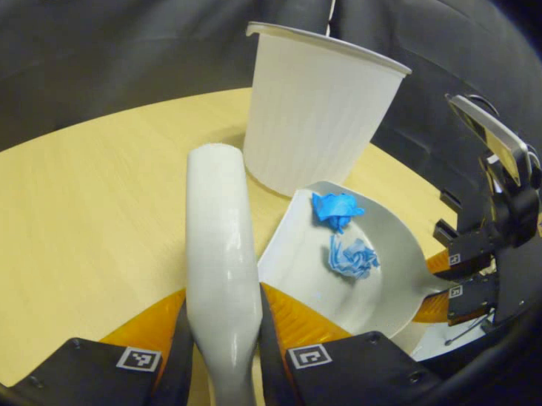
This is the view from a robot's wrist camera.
camera distance: the surface at (255, 213) less than the surface at (234, 174)? Write 1 for yes and 0 for no.
Answer:
0
camera distance: the surface at (169, 227) less than the surface at (109, 134)? Write 1 for yes and 0 for no.
Answer:
1
camera distance: the surface at (221, 125) less than the surface at (282, 347)? Write 1 for yes and 0 for no.
Answer:
0
How far is the surface at (181, 50) from where the picture was taken?
Answer:
15.9 inches
Kindly provide the distance between the surface at (181, 50) and the surface at (255, 213).
Answer:
17.6 inches
distance from the surface at (109, 134) to the surface at (282, 347)?
Answer:
18.7 inches
